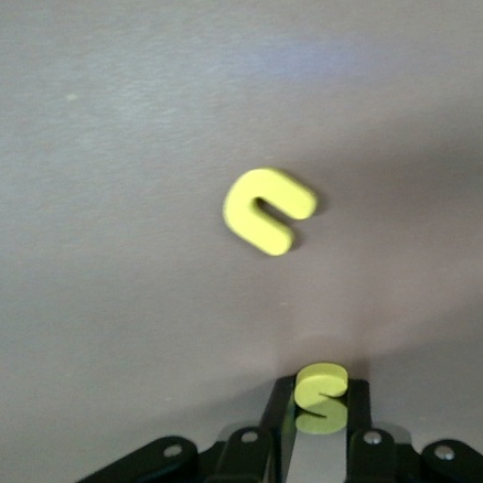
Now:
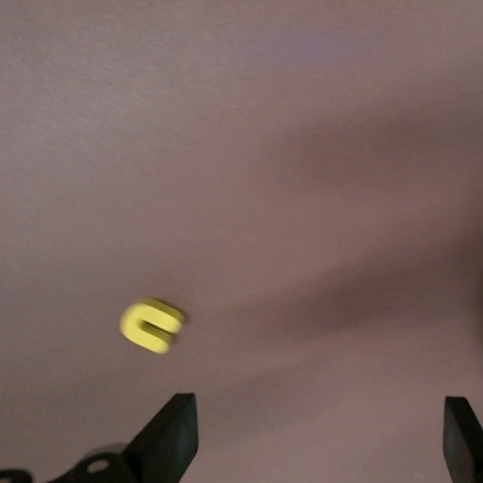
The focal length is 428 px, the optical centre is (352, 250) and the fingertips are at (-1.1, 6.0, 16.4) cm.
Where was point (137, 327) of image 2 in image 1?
[248, 211]
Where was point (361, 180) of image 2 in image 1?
out of view
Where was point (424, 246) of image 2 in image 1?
out of view
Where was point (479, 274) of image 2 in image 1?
out of view
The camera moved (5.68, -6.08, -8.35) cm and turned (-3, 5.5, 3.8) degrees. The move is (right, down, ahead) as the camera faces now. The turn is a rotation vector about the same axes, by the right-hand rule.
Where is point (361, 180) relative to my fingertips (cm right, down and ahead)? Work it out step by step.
In image 1: out of view, so can't triangulate
Estimated depth ≈ 20.7 cm
Right of the camera = (x − centre x) × depth / focal length = (361 − 352) × 20.7 / 428 = 0.4 cm
Down from the camera = (y − centre y) × depth / focal length = (180 − 250) × 20.7 / 428 = -3.4 cm
Offset = (right, down, depth) − fingertips = (0.4, -3.4, 20.7) − (-1.1, 6.0, 16.4) = (1.5, -9.4, 4.3) cm
Between the fingers? no
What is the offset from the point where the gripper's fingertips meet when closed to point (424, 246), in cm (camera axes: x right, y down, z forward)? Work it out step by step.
In image 1: out of view, so can't triangulate
Estimated depth ≈ 22.1 cm
Right of the camera = (x − centre x) × depth / focal length = (424 − 352) × 22.1 / 428 = 3.7 cm
Down from the camera = (y − centre y) × depth / focal length = (246 − 250) × 22.1 / 428 = -0.2 cm
Offset = (right, down, depth) − fingertips = (3.7, -0.2, 22.1) − (-1.1, 6.0, 16.4) = (4.8, -6.2, 5.7) cm
Between the fingers? no
